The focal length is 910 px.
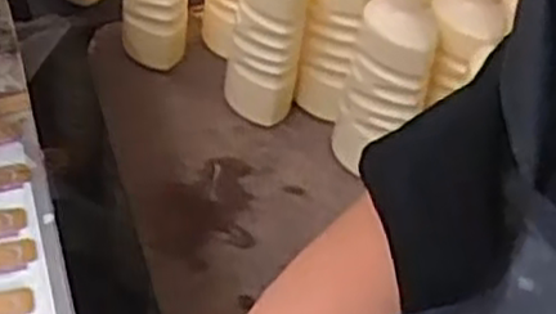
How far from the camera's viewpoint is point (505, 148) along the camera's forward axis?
0.986ft

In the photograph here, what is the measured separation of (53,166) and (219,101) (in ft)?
0.817

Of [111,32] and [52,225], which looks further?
[111,32]

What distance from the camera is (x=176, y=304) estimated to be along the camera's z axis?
2.662 feet

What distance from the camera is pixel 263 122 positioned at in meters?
1.054

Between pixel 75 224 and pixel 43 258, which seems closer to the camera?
pixel 43 258

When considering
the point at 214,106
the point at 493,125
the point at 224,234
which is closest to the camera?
the point at 493,125

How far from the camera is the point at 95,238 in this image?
113.3 centimetres

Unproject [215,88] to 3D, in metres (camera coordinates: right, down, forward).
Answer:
(-0.075, -0.082, 1.092)

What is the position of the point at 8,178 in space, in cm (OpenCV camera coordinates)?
(-16.1, 1.3, 53.6)

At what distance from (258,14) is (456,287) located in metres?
0.669

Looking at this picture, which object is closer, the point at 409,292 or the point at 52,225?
the point at 409,292

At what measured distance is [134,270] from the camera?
1182mm

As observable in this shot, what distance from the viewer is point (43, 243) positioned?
1.650 ft

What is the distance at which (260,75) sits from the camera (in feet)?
3.298

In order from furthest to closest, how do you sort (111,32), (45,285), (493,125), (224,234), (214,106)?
(111,32) → (214,106) → (224,234) → (45,285) → (493,125)

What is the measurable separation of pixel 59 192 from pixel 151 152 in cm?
18.2

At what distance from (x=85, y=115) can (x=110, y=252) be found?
7.57 inches

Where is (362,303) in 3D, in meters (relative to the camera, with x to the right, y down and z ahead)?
(0.030, 0.053, 0.343)

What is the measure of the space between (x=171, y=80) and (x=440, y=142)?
2.603ft

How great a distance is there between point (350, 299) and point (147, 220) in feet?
1.809

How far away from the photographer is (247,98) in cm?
103.3

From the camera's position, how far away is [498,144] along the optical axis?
306 mm
